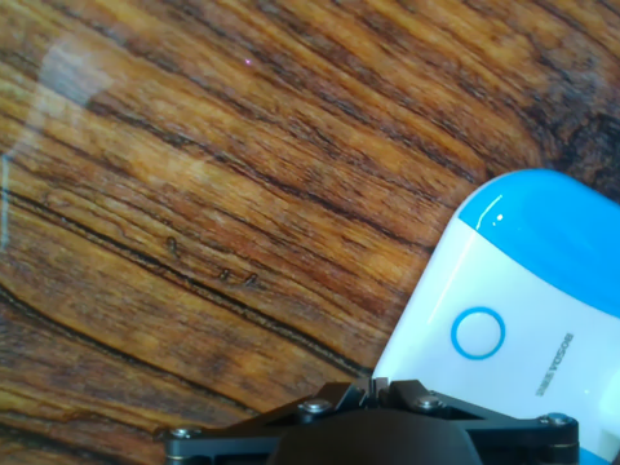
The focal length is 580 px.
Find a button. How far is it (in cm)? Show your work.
Location: (478, 328)
Edges: (451, 333), (504, 333)
Apparent span = 504 - 451 = 53 px
True span ≈ 2.6 cm
Depth = focal length · true span / apparent span = 580 · 2.6 / 53 = 28.5 cm
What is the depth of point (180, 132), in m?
0.24
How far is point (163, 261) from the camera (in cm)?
25.6
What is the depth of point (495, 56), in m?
0.28
